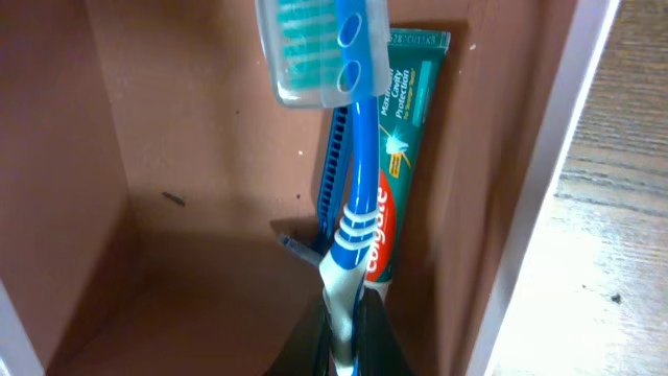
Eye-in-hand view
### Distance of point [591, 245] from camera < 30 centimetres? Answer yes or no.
yes

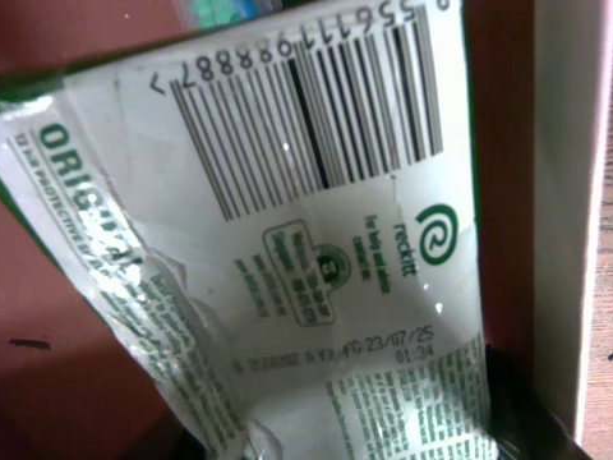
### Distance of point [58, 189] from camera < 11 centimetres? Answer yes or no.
yes

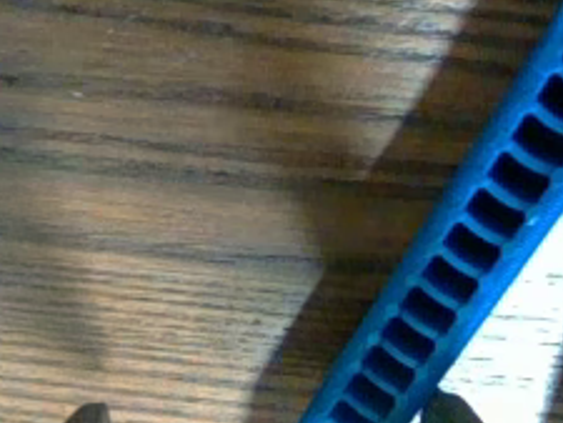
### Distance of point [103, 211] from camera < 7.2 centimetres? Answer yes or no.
no

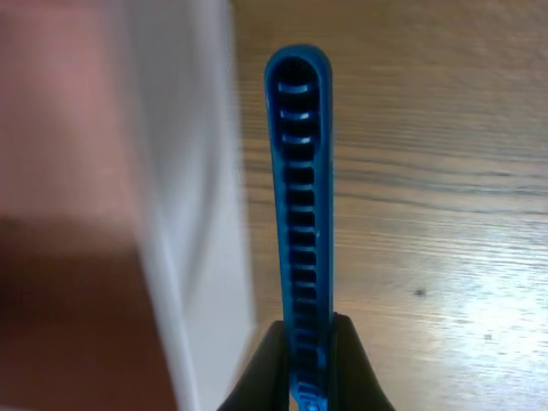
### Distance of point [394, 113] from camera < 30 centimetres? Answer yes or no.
yes

